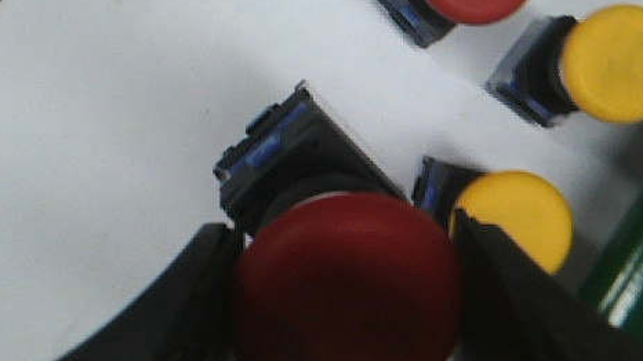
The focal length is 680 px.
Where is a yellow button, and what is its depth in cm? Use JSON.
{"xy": [621, 55], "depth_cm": 21.1}
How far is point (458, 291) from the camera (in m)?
0.112
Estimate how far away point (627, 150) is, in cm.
28.9
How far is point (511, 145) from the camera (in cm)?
28.4
